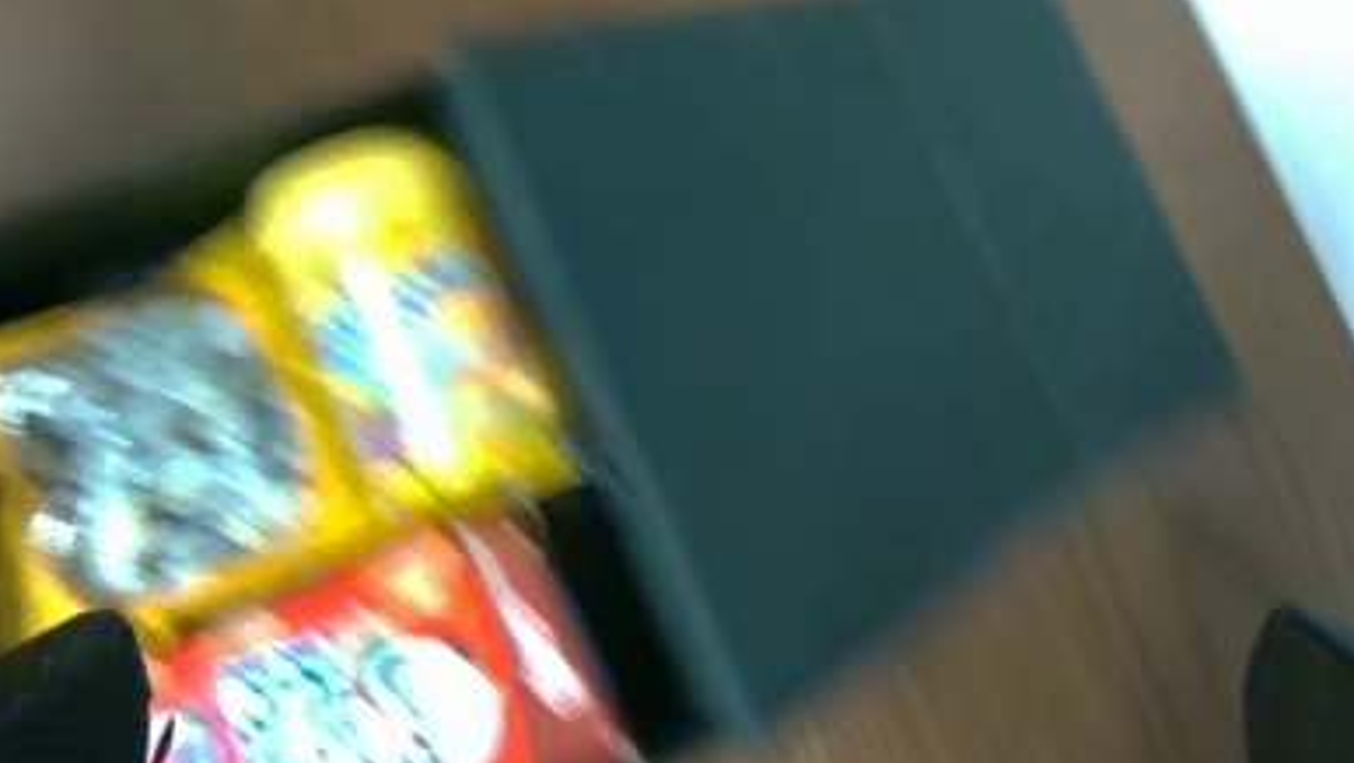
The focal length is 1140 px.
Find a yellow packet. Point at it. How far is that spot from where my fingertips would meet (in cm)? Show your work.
Where the fingertips would meet: at (680, 698), depth ≈ 9.5 cm
Yellow packet: at (362, 211), depth ≈ 30.0 cm
Forward = object depth - fingertip depth = 30.0 - 9.5 = 20.5 cm
Right of the fingertips ≈ -8.4 cm
Down from the fingertips ≈ -5.3 cm
Straight-line distance = sqrt(forward^2 + right^2 + down^2) = sqrt(20.5^2 + (-8.4)^2 + (-5.3)^2) = 22.8 cm
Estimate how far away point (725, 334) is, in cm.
33.3
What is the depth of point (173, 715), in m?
0.259
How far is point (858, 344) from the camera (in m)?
0.371
